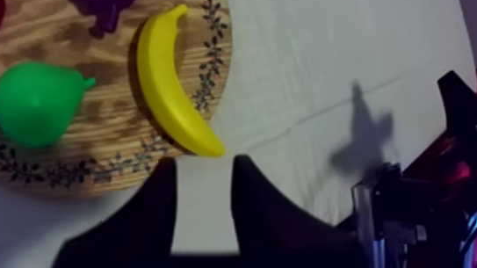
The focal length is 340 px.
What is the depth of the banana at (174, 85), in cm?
33.3
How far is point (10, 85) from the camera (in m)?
0.240
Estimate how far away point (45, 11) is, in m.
0.299
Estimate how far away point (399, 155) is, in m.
0.511
